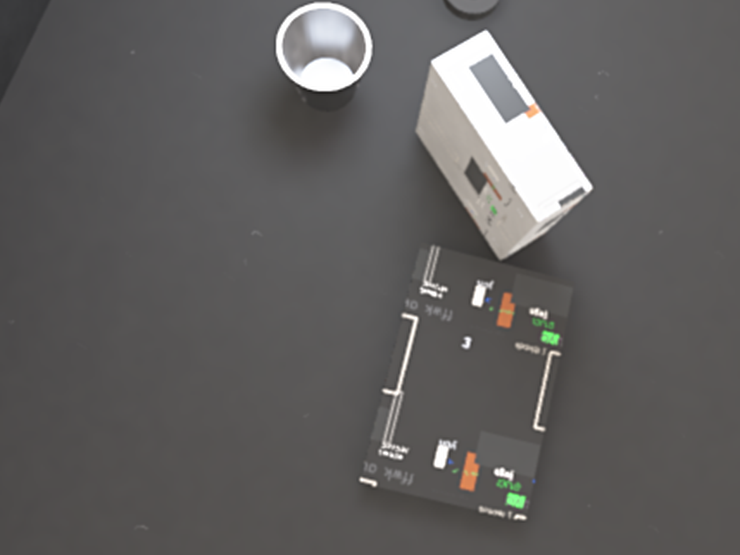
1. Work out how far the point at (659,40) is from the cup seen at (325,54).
approx. 0.385 m
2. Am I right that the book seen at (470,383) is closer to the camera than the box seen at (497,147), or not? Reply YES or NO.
NO
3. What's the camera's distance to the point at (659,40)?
approx. 0.971 m
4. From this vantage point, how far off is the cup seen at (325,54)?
approx. 0.947 m
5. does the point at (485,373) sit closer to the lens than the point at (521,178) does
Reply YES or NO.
NO
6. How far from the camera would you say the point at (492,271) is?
approx. 0.908 m
